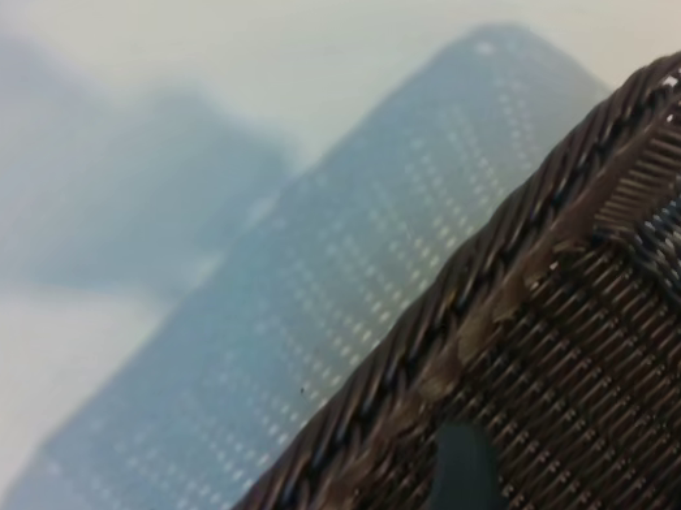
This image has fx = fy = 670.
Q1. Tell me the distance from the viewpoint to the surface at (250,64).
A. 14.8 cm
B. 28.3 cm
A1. B

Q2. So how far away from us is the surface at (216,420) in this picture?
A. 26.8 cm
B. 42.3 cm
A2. A

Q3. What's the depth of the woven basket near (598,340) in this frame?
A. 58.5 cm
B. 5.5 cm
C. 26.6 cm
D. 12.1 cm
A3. C

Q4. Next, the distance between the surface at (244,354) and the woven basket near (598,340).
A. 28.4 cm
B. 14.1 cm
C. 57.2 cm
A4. B

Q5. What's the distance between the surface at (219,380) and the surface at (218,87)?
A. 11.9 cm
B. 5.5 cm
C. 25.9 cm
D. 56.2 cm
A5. A

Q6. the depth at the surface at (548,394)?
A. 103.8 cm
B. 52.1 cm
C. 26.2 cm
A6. C

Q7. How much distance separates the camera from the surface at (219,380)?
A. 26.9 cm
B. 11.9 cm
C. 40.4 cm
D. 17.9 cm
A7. A

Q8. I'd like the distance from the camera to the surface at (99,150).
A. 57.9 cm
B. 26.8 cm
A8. B

